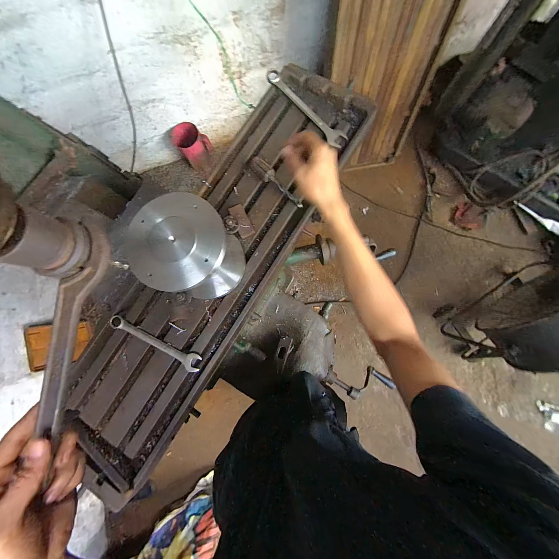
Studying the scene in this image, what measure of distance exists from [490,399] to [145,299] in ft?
5.90

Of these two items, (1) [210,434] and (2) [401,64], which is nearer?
(2) [401,64]

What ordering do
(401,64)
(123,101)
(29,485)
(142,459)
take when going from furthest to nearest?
1. (123,101)
2. (401,64)
3. (142,459)
4. (29,485)

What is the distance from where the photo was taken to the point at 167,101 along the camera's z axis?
49.66 inches

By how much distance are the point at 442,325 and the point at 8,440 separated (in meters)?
1.59

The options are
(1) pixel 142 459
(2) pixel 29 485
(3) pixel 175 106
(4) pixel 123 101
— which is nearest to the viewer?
(2) pixel 29 485

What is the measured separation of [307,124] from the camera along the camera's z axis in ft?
1.90

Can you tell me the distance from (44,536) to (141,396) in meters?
0.33

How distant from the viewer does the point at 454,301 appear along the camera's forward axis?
131.1 cm

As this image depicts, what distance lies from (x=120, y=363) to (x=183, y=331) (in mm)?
159

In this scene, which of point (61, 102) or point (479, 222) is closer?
point (61, 102)

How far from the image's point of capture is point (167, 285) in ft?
1.27

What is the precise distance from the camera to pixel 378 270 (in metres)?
0.39

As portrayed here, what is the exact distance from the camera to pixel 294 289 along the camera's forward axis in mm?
1425

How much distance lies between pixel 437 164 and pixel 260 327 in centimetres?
149.1

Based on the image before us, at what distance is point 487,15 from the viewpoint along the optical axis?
1.34 m

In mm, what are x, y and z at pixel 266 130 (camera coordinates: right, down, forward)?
(-33, -374, 599)

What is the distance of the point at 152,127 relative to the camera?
134.9cm

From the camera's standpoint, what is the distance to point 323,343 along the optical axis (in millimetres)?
685

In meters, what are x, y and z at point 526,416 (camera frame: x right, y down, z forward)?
(1.399, 0.775, 1.353)

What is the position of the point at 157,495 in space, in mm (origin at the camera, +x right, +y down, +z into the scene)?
(-652, 1158, 1280)

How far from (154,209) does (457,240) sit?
64.20 inches
